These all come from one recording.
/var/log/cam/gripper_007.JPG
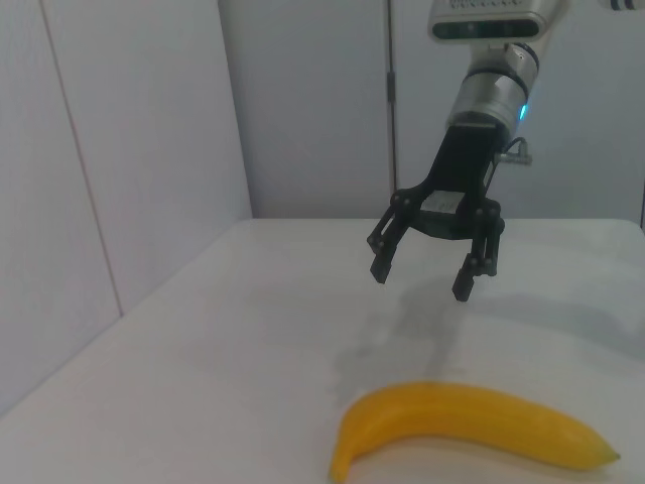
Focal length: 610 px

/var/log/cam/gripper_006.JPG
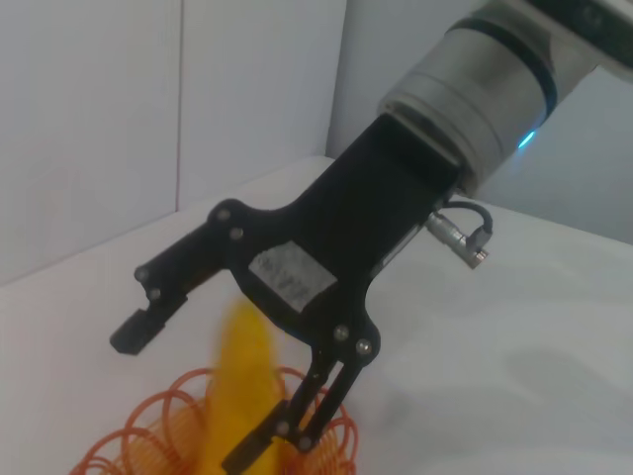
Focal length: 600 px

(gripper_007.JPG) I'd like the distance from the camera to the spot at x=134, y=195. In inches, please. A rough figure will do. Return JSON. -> {"result_in": 28}
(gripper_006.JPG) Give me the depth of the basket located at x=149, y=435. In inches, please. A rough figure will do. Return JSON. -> {"result_in": 13}
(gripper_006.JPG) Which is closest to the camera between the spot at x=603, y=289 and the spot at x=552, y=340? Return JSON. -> {"result": "spot at x=552, y=340"}
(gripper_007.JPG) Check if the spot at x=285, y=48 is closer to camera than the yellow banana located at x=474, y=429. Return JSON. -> {"result": false}
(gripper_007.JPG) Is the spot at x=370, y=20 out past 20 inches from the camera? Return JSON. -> {"result": true}
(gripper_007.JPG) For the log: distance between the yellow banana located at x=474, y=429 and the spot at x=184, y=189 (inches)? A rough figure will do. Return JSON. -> {"result_in": 20}
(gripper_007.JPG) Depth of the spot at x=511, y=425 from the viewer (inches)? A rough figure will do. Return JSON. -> {"result_in": 17}
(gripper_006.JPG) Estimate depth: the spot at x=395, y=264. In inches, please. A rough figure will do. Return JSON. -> {"result_in": 25}
